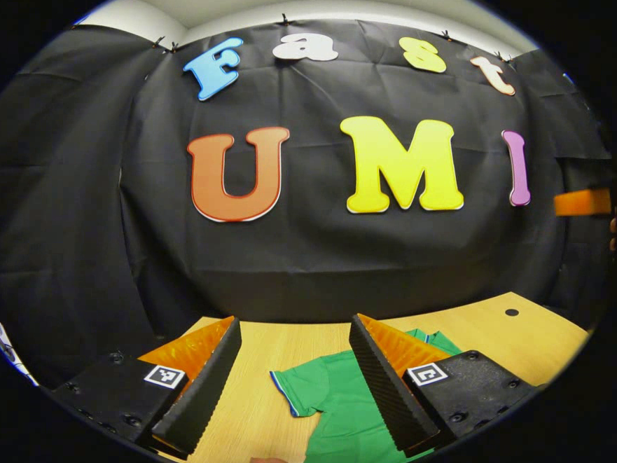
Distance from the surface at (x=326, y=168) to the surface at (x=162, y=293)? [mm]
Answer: About 670 millimeters
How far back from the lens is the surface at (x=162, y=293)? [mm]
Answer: About 591 millimeters
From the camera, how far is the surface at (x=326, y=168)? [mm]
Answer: About 566 millimeters
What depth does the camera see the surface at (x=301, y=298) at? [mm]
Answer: About 577 millimeters
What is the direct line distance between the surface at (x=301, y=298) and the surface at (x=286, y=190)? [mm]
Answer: About 326 millimeters
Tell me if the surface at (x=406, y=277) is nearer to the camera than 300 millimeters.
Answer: No
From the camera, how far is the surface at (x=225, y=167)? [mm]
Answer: About 584 millimeters
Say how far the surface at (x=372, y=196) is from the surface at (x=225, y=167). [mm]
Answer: About 414 millimeters
